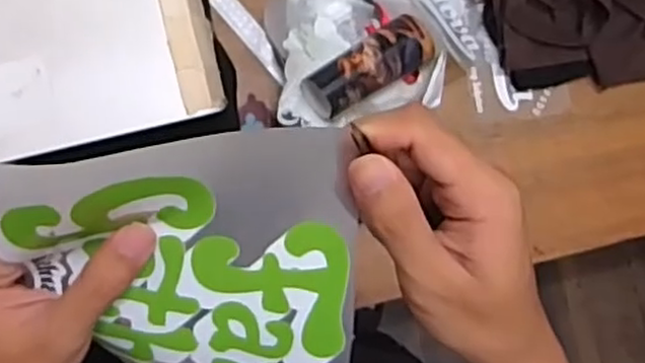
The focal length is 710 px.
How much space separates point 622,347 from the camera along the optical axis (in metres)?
1.664

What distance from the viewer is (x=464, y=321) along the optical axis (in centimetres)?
29.2

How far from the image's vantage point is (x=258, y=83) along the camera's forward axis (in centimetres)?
80.2

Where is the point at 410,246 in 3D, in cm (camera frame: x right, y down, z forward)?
(3.3, 2.5, 27.6)

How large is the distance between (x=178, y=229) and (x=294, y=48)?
491 mm

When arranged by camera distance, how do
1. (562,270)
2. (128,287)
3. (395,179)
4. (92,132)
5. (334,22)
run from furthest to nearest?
1. (562,270)
2. (334,22)
3. (92,132)
4. (128,287)
5. (395,179)

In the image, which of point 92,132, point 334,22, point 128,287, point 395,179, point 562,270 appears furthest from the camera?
point 562,270

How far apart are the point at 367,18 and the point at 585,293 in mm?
1101

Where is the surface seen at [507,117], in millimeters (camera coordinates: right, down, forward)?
(206, -71, 834)

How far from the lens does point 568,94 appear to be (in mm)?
844

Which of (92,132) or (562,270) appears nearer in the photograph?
(92,132)

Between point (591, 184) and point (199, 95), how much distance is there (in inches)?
18.67

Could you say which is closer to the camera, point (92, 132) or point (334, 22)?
point (92, 132)

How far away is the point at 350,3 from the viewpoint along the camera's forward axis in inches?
31.66

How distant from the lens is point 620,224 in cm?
84.3

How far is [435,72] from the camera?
0.780 meters

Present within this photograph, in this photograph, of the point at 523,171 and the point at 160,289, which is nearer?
the point at 160,289

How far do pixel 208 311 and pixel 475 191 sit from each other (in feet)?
0.405

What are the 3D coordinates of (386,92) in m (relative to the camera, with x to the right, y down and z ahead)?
(0.068, -0.096, 0.798)

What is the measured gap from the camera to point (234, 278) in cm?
29.9

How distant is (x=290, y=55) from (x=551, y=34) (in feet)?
0.954

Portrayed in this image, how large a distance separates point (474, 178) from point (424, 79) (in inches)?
21.67

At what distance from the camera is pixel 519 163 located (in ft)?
2.706
